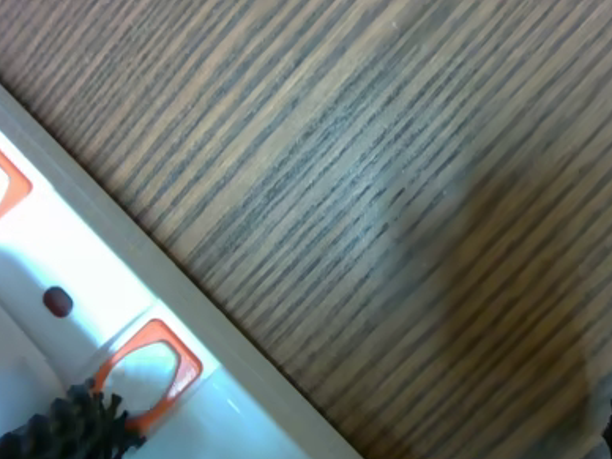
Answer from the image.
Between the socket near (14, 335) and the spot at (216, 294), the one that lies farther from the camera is the spot at (216, 294).
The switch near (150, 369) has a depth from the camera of 10.8 cm.
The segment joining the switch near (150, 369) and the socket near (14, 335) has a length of 2.5 cm.
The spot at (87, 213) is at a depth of 12.1 cm.
